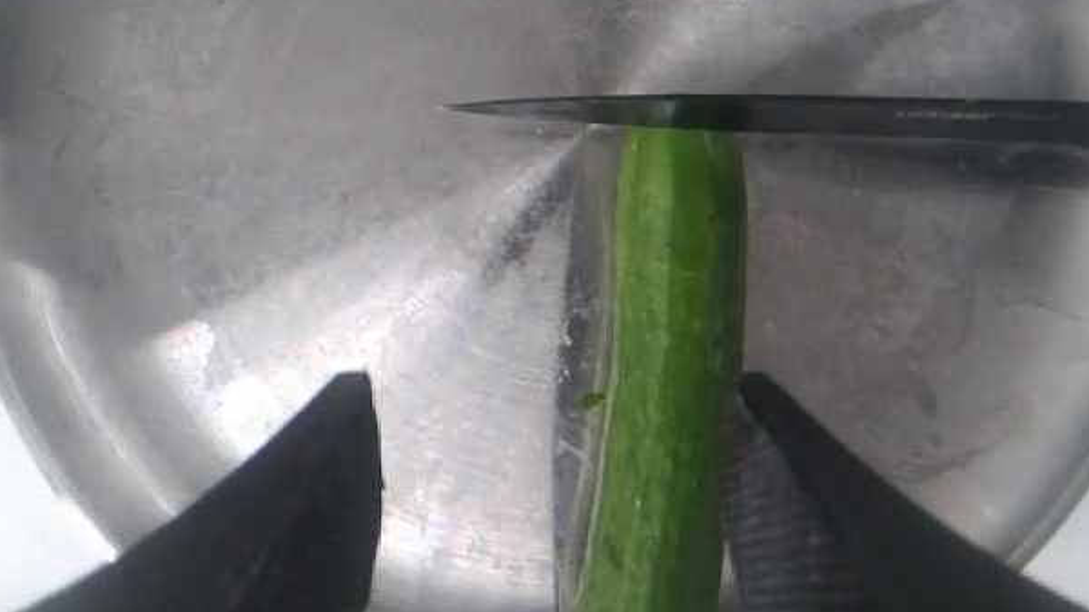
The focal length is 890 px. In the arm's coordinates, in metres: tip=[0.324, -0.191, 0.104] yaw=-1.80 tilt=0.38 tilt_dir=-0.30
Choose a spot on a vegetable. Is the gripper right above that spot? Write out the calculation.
Vegetable: pixel (663, 405)
Going straight down, the gripper lands at: (538, 348)
Error right in the image: about 0.020 m
Error up in the image: about -0.003 m
Image right, in the arm's axes = (cos(yaw), sin(yaw)) = (cos(-1.80), sin(-1.80)) = (-0.227, -0.974)
Image up, in the arm's axes = (-sin(yaw), cos(yaw)) = (0.974, -0.227)
Move = error right * image right + error up * image up = 0.020 * (-0.227, -0.974) + (-0.003) * (0.974, -0.227) = (-0.007, -0.019) m
Goal = tip + move = (0.324, -0.191) + (-0.007, -0.019) = (0.317, -0.210) m
Length of the move = sqrt((-0.007)^2 + (-0.019)^2) = 0.02025 m
Lined up (within 0.02 m)? 0.02025 >= 0.02, so no
